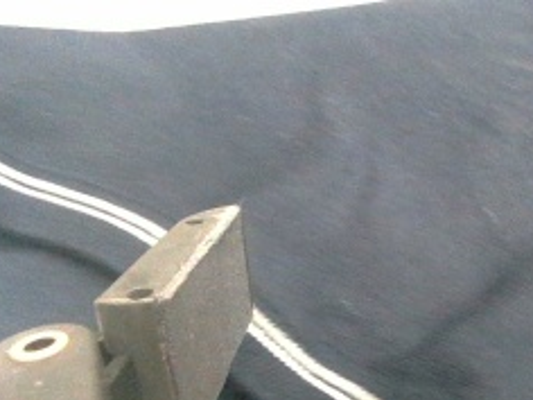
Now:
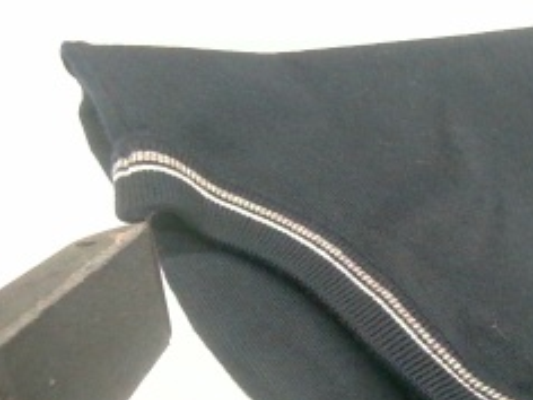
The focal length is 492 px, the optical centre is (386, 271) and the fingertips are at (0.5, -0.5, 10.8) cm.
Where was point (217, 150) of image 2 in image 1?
[26, 133]
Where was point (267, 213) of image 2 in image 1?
[86, 200]
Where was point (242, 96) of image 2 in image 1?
[68, 74]
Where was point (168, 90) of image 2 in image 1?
out of view
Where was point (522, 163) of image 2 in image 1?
[402, 130]
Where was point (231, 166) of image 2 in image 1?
[44, 150]
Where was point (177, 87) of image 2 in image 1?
out of view
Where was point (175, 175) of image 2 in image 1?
out of view
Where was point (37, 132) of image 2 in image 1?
out of view
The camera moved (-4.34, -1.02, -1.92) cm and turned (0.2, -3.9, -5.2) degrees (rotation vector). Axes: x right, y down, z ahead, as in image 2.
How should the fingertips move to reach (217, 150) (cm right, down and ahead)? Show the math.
Same point in image 1: (26, 133)
Lens distortion: small
Without the rotation = (26, 133) rotated by (-0.2, 3.9, 5.2) degrees = (88, 112)
Parallax in x = 88 - 217 = -129 px
Pixels from centre = 88 - 386 = -298 px
Depth = (focal length * move right - pixels from centre * move ahead) / parallax = (492 * (-4.34) - (-298) * (-1.92)) / (-129) = (-2135.28 - 572.16) / (-129) = -2707.44 / (-129) = 21.0 cm
Right of the camera = (x - centre x) * depth / focal length = (217 - 386) * 21.0 / 492 = -7.2 cm
Down from the camera = (y - centre y) * depth / focal length = (150 - 271) * 21.0 / 492 = -5.2 cm
Offset = (right, down, depth) - fingertips = (-7.2, -5.2, 21.0) - (0.5, -0.5, 10.8) = (-7.7, -4.7, 10.2) cm
Between the fingers? no
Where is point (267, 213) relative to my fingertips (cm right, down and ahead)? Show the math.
Same point in image 1: (86, 200)
Lens distortion: small
Without the rotation = (86, 200) rotated by (-0.2, 3.9, 5.2) degrees = (137, 180)
Parallax in x = 137 - 267 = -130 px
Pixels from centre = 137 - 386 = -249 px
Depth = (focal length * move right - pixels from centre * move ahead) / parallax = (492 * (-4.34) - (-249) * (-1.92)) / (-130) = (-2135.28 - 478.08) / (-130) = -2613.36 / (-130) = 20.1 cm
Right of the camera = (x - centre x) * depth / focal length = (267 - 386) * 20.1 / 492 = -4.9 cm
Down from the camera = (y - centre y) * depth / focal length = (213 - 271) * 20.1 / 492 = -2.4 cm
Offset = (right, down, depth) - fingertips = (-4.9, -2.4, 20.1) - (0.5, -0.5, 10.8) = (-5.4, -1.9, 9.3) cm
Between the fingers? no
